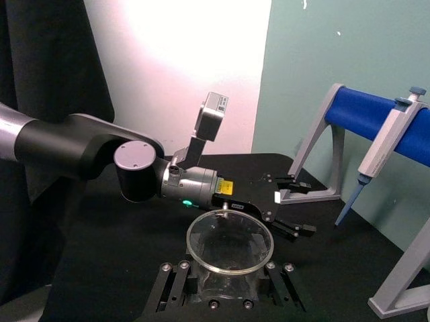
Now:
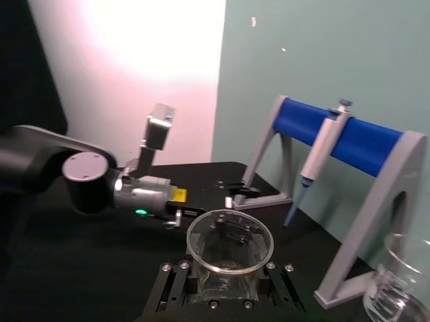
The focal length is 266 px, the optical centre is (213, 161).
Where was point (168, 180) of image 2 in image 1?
[215, 172]
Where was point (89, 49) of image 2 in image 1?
[135, 38]
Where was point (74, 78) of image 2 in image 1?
[121, 68]
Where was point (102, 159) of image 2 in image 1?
[150, 149]
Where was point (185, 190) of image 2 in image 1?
[231, 183]
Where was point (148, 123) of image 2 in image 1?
[201, 112]
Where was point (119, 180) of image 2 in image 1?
[167, 170]
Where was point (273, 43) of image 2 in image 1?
[326, 27]
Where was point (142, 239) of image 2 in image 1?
[185, 228]
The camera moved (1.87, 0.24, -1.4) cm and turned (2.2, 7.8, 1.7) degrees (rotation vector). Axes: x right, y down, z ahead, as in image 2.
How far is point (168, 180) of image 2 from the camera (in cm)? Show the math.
Same point in image 1: (215, 172)
Lens distortion: small
With the camera's turn undone = (215, 172) rotated by (-2.2, -7.8, -1.7) degrees = (179, 183)
Shift in x = 179 - 168 = 11 px
Pixels from centre = 179 - 213 = -34 px
Depth = (focal length * move right - pixels from centre * move ahead) / shift = (266 * 1.87 - (-34) * (-1.4)) / 11 = (497.42 - 47.6) / 11 = 449.82 / 11 = 40.9 cm
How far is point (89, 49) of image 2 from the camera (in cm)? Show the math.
Same point in image 1: (135, 38)
Lens distortion: small
With the camera's turn undone = (135, 38) rotated by (-2.2, -7.8, -1.7) degrees = (92, 47)
Shift in x = 92 - 89 = 3 px, too small to triangulate
Depth by eye ≈ 88.0 cm
